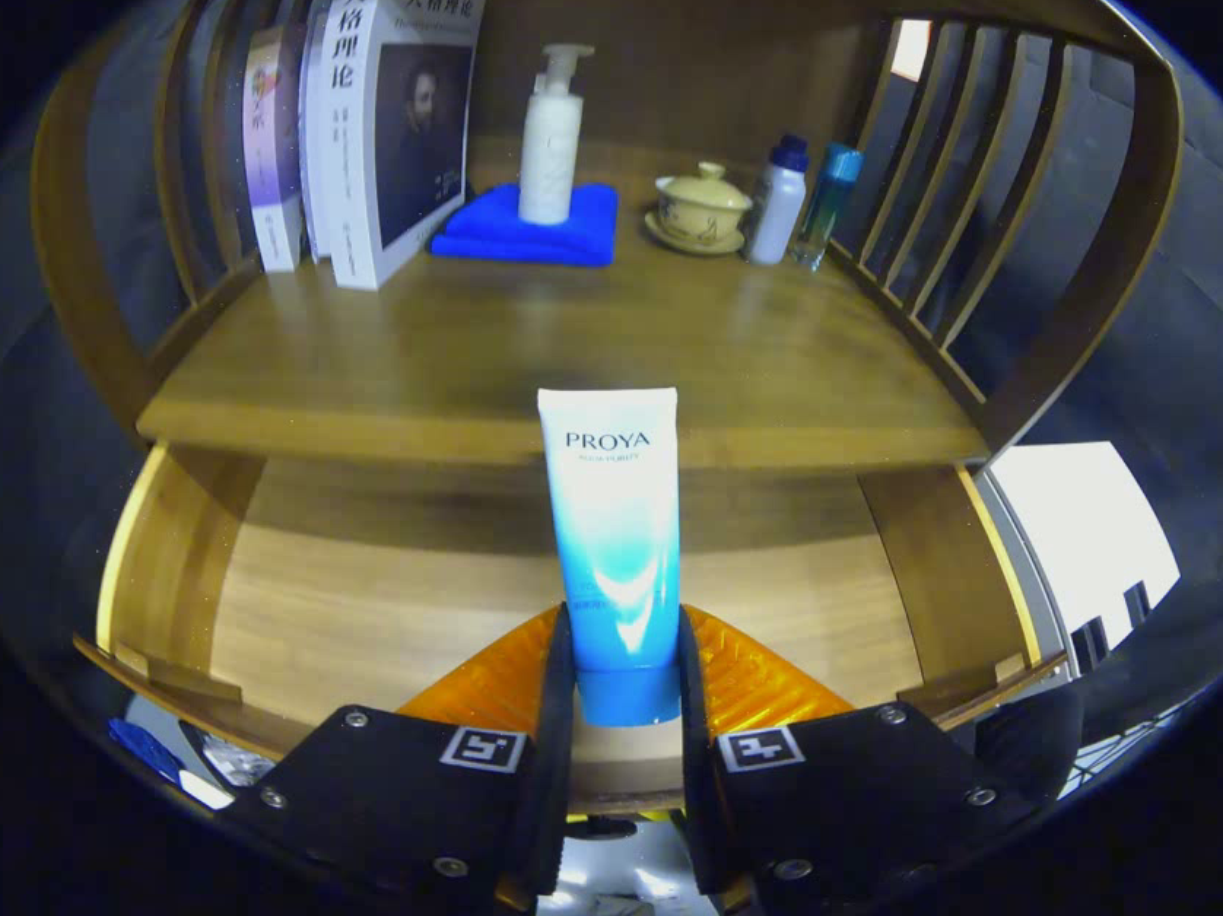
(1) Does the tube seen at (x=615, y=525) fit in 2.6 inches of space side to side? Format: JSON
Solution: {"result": true}
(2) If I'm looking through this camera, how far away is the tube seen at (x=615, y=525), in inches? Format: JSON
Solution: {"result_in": 4.5}
